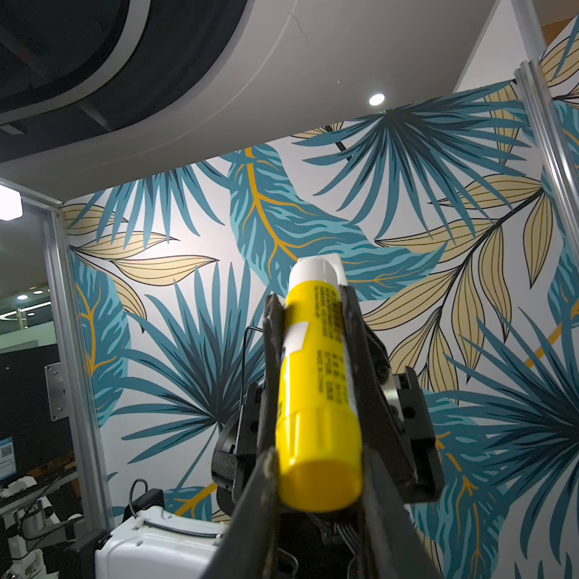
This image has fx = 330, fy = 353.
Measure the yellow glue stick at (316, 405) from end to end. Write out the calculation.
True size ≈ 8.9 cm
Edges: (307, 257), (323, 511)
Size in the image = √((323 − 307)² + (511 − 257)²) = 255 px
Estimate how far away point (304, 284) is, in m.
0.133
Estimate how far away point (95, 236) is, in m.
0.676
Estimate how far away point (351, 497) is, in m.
0.076
